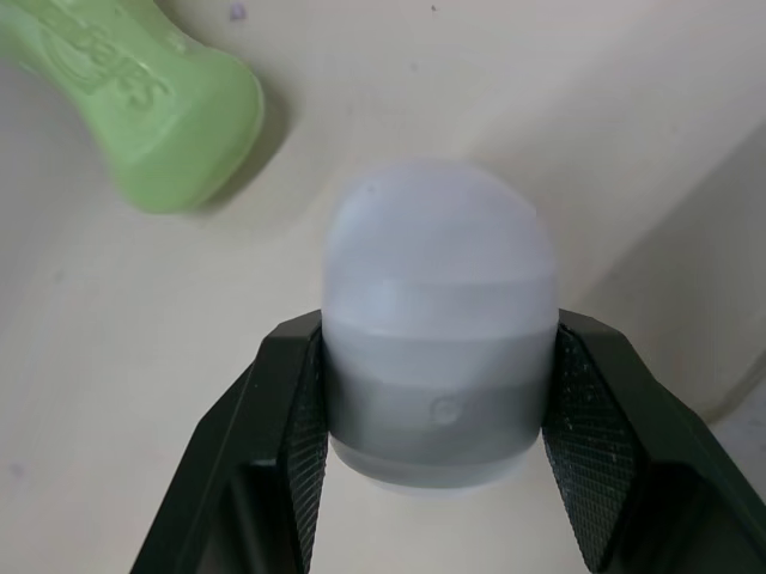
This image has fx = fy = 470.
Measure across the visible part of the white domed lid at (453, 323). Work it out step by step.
Real size ≈ 4.0 cm
Opposite edges: (322, 323), (557, 323)
Apparent size = 557 - 322 = 235 px
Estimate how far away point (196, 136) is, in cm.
12.2
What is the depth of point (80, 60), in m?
0.126
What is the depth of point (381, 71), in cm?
11.7
